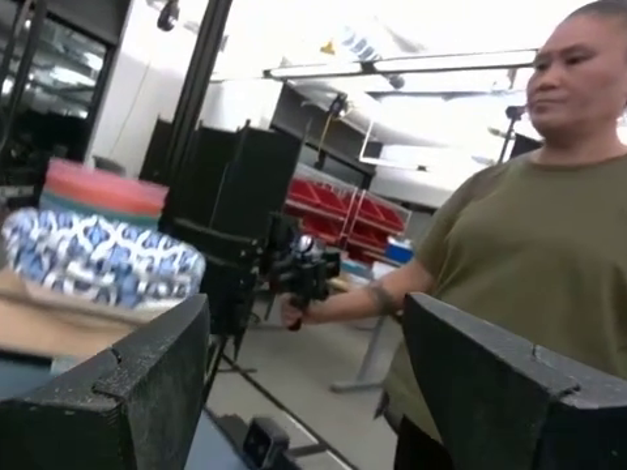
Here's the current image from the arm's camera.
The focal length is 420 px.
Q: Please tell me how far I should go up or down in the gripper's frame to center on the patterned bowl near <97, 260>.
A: Down 7.2 cm
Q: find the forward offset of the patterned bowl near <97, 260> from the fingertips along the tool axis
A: 20.7 cm
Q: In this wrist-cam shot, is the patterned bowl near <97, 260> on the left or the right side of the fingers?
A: Left
